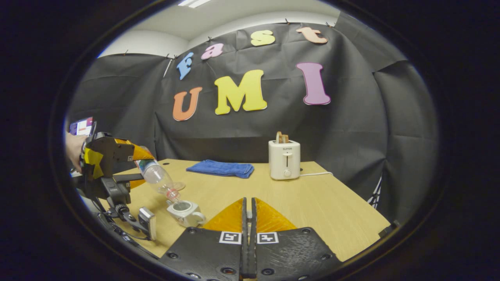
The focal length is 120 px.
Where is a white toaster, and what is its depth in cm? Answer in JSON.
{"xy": [283, 151], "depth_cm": 46.3}
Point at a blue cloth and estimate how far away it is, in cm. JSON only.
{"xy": [209, 167], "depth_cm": 65.2}
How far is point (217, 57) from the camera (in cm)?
79.7
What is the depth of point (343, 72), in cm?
46.3
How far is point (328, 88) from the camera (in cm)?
52.3
